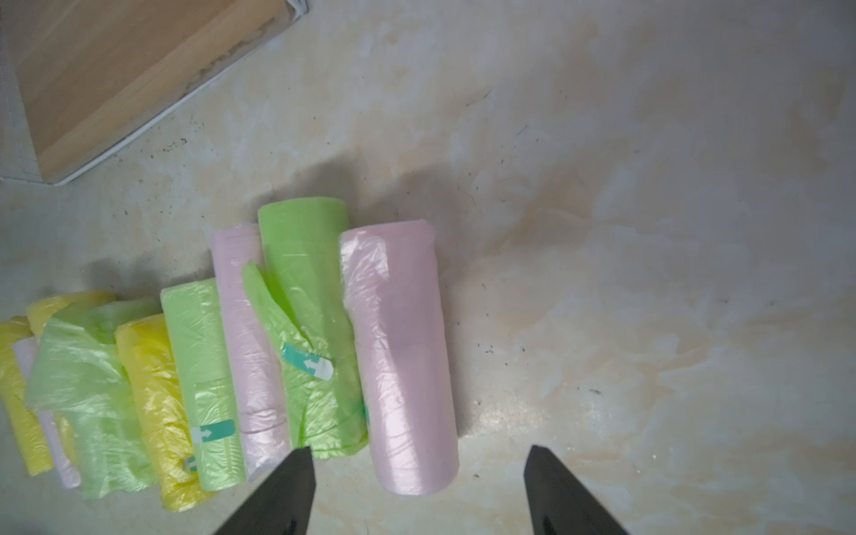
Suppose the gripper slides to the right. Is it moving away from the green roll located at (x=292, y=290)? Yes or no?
yes
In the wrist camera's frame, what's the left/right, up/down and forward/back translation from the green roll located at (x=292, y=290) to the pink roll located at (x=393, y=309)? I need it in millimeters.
54 millimetres to the right, 8 millimetres down, 15 millimetres back
